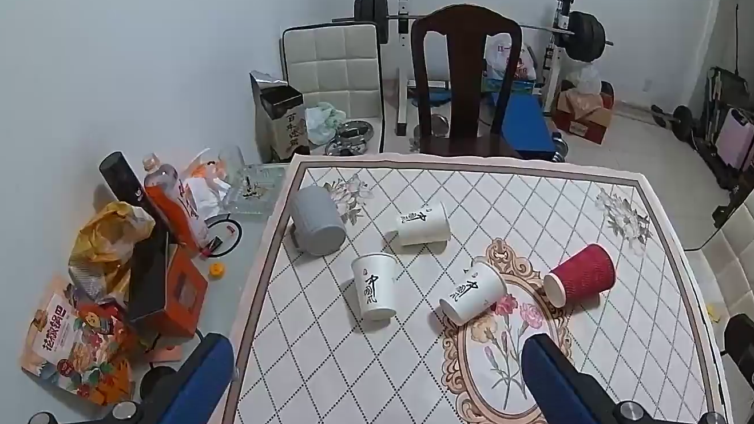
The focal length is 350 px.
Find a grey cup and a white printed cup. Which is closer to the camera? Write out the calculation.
Grey cup: pixel (320, 233), depth ≈ 60.7 cm
White printed cup: pixel (373, 272), depth ≈ 54.5 cm
Comparison: 54.5 < 60.7
Closer to the camera: white printed cup
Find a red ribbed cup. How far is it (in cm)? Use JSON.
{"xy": [587, 274], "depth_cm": 50.4}
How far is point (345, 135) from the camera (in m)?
1.413
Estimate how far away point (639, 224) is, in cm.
64.8
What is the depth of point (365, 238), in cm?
67.3
